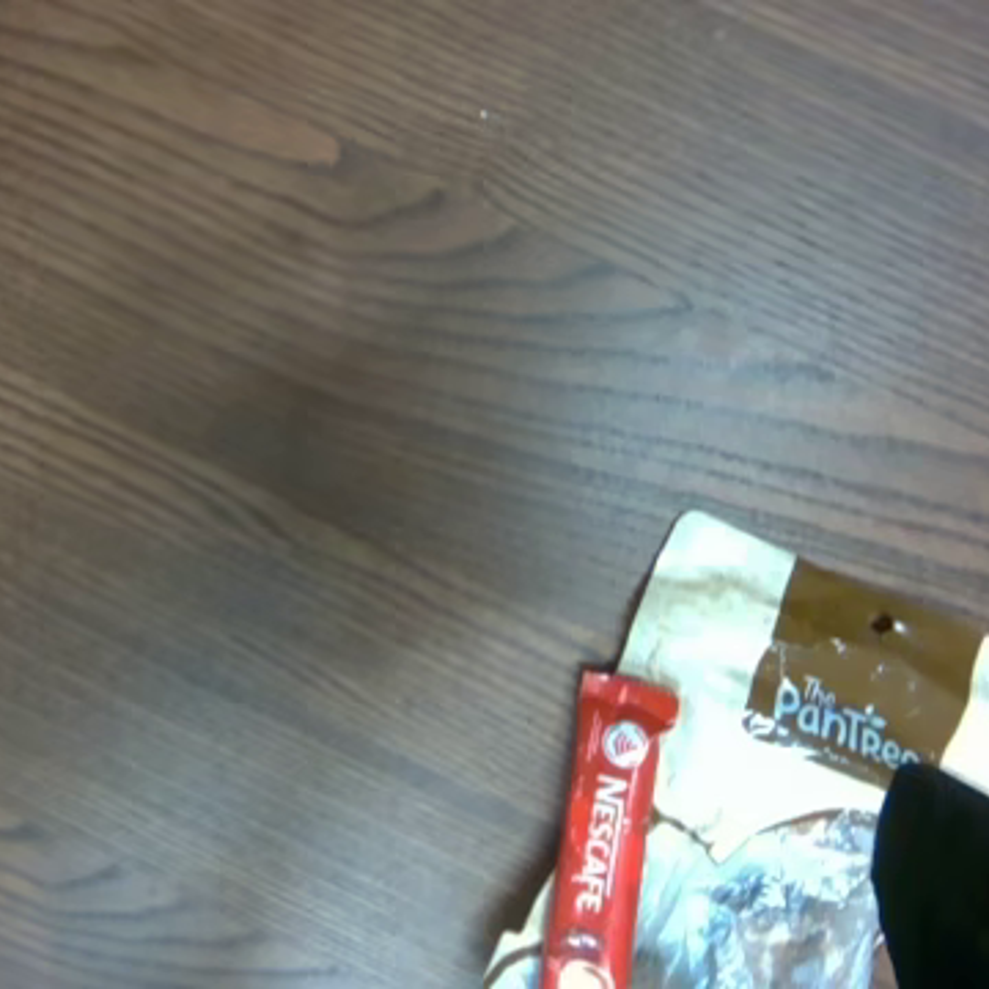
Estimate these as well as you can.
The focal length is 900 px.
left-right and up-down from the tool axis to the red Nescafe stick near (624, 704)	Right by 8cm, then down by 13cm.
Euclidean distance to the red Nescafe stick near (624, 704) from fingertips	23cm.
